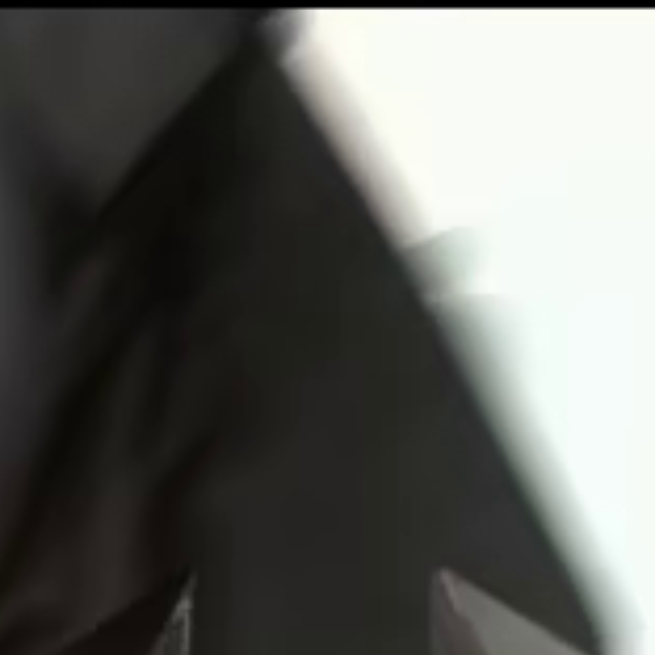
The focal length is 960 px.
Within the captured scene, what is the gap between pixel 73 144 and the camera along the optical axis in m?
0.35

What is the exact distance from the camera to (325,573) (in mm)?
316

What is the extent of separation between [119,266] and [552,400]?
16.4cm

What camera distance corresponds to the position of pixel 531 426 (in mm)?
283

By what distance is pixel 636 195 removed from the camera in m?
0.26

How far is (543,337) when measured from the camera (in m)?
0.28

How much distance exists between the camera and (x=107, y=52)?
1.130 feet

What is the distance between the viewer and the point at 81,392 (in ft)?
1.16

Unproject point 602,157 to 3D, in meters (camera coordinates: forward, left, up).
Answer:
(0.269, -0.075, 0.046)

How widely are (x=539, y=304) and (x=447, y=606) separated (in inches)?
4.98

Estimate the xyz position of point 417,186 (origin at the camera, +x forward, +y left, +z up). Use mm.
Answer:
(302, -28, 43)

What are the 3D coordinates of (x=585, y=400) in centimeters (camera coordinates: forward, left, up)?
(27.4, -7.3, -2.1)

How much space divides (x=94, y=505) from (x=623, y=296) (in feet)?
0.67

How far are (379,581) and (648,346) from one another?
0.371 ft

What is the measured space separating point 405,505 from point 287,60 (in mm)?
152

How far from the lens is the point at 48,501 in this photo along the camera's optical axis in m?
0.36

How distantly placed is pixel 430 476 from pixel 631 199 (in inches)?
3.99

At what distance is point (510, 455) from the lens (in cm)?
28.7
